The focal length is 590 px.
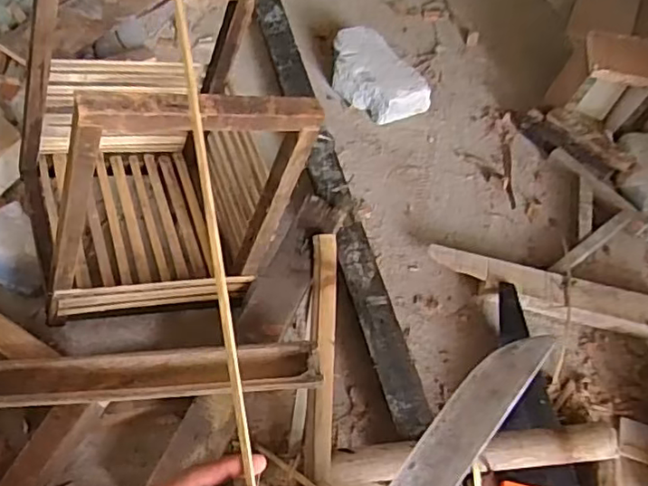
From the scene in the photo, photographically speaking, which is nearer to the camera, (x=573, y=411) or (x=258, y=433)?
(x=258, y=433)

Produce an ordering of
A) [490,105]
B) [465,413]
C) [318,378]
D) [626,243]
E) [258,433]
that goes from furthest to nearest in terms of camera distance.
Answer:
1. [490,105]
2. [626,243]
3. [258,433]
4. [318,378]
5. [465,413]

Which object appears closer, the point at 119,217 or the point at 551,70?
the point at 119,217

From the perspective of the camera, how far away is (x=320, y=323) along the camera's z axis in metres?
0.822

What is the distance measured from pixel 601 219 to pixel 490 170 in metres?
0.196

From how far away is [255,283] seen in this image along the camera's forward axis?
2.773ft

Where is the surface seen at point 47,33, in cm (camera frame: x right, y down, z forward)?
(-33.9, -25.6, 68.9)

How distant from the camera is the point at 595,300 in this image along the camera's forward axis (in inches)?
38.65

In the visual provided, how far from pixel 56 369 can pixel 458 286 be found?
0.633 meters

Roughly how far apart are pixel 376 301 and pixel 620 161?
52.9 cm

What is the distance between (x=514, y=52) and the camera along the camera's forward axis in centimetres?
134.8

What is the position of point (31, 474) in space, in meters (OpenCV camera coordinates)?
(-0.344, 0.273, 0.626)

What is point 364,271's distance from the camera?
908 mm

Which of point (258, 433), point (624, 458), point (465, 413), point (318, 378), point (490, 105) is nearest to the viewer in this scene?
point (465, 413)

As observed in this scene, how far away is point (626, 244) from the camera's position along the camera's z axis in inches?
43.31

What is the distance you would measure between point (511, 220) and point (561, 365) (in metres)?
0.276

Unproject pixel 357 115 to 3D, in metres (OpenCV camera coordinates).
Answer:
(0.053, -0.241, 1.178)

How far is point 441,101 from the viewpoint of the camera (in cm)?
123.4

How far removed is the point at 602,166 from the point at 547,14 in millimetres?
421

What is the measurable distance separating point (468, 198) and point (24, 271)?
29.99 inches

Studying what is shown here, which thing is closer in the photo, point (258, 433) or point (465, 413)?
point (465, 413)

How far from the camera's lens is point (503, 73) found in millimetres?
1332

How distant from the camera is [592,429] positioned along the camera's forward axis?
771 mm
